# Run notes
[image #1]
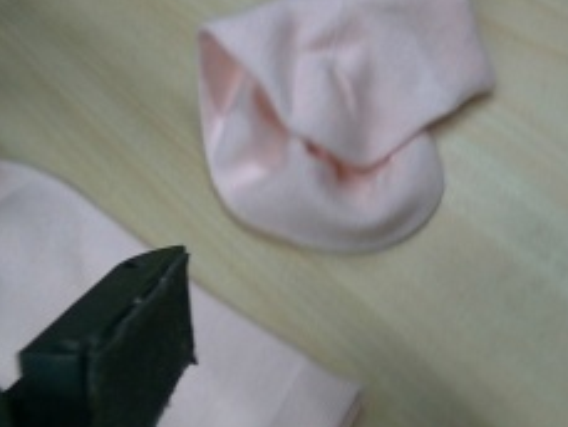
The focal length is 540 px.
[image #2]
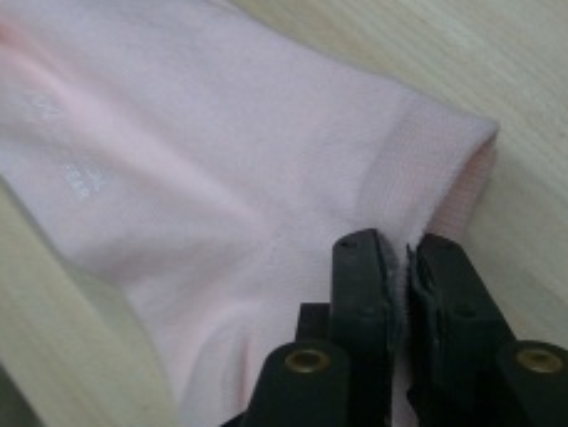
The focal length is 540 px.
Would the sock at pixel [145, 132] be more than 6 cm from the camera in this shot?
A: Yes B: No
A: Yes
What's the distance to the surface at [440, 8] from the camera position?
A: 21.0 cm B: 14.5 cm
B: 14.5 cm
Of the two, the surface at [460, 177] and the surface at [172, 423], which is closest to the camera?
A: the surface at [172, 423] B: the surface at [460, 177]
B: the surface at [460, 177]
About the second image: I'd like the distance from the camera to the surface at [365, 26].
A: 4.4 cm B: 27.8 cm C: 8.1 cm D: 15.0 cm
D: 15.0 cm
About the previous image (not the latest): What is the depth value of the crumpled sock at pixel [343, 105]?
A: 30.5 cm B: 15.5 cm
B: 15.5 cm
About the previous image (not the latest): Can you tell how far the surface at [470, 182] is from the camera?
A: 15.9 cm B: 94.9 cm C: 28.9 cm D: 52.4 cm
A: 15.9 cm
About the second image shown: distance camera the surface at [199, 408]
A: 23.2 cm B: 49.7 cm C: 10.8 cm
C: 10.8 cm
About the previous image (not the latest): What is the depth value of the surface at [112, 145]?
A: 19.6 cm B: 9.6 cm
A: 19.6 cm
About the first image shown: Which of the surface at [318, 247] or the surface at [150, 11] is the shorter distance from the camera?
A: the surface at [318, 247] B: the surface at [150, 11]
A: the surface at [318, 247]
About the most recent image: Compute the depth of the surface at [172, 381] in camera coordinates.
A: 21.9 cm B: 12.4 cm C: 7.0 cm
B: 12.4 cm
